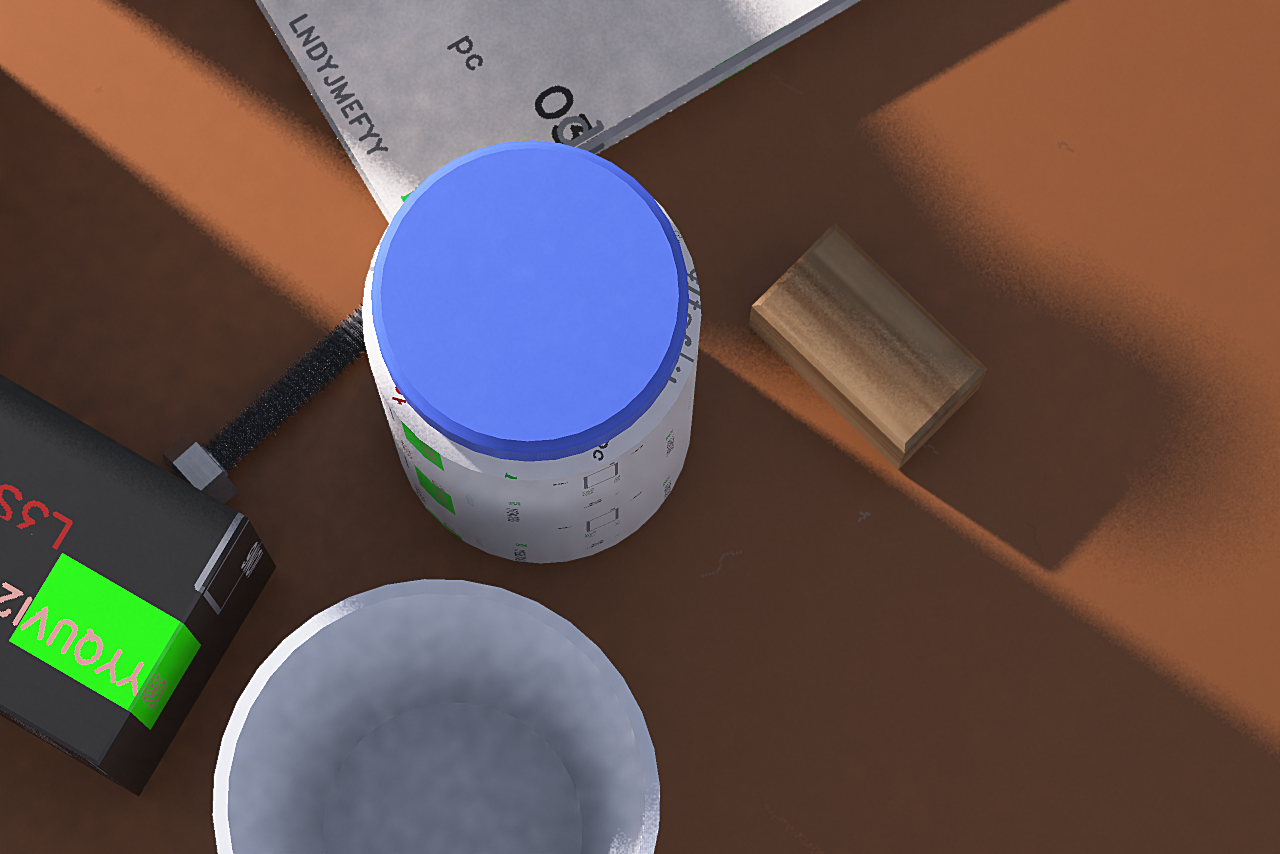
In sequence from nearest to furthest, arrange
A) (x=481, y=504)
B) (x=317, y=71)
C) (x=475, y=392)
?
(x=475, y=392), (x=481, y=504), (x=317, y=71)

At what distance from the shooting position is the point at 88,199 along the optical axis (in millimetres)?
1049

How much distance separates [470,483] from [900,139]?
17.5cm

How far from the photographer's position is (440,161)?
1.031 m

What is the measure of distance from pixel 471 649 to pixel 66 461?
0.097 m

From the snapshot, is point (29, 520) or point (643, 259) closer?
point (643, 259)

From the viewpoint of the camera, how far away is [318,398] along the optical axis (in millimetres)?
1042

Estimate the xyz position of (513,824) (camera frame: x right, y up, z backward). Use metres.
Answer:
(-0.028, -0.089, -1.022)

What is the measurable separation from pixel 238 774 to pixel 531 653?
0.069 meters

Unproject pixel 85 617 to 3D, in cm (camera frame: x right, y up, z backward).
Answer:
(-11.6, -4.0, -95.1)

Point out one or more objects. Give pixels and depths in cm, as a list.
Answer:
- bolt (266,413): 102.8 cm
- jar (535,349): 88.9 cm

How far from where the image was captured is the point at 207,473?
1023 mm

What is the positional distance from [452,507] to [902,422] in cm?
10.5

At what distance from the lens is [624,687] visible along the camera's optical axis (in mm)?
940

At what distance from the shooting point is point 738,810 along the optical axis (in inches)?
40.44

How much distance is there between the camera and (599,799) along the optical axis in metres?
0.995

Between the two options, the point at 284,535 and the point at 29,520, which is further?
the point at 284,535

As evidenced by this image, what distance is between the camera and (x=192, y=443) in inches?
40.35
